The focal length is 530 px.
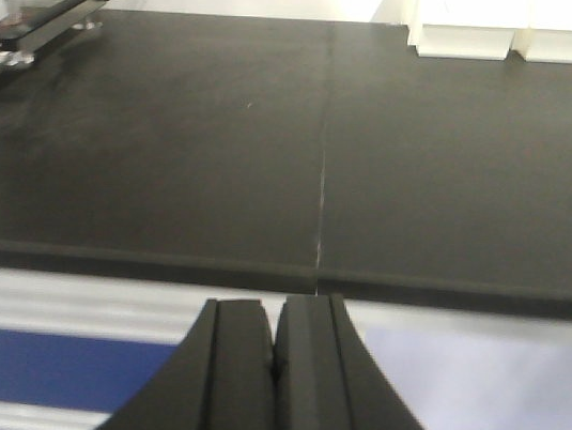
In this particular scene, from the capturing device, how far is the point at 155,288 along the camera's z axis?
0.397 m

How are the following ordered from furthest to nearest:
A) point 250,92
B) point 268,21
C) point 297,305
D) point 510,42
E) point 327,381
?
point 268,21 → point 510,42 → point 250,92 → point 297,305 → point 327,381

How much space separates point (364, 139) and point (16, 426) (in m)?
0.461

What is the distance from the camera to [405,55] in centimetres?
81.7

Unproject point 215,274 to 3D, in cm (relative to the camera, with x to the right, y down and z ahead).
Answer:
(-5.1, 4.3, 38.4)

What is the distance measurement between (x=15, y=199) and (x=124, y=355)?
6.41 inches

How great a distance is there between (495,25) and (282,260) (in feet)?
1.877

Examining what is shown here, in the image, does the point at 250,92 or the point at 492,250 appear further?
the point at 250,92

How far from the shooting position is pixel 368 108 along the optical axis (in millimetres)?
630

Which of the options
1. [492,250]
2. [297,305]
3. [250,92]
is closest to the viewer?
[297,305]

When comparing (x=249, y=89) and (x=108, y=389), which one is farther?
(x=249, y=89)

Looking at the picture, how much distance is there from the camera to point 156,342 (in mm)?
453

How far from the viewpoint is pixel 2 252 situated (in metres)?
0.395

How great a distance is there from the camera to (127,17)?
3.133 feet

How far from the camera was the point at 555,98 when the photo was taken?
2.239 ft

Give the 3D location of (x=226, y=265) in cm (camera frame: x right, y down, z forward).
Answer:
(-4.3, 3.7, 38.1)

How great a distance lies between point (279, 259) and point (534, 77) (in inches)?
21.56

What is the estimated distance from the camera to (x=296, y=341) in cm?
9.8

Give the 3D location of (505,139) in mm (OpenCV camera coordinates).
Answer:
(234, -81, 572)

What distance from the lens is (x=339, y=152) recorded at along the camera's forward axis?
1.741ft

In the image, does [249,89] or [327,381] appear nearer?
[327,381]

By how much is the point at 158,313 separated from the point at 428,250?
0.216 metres

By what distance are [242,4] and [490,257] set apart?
0.784 m
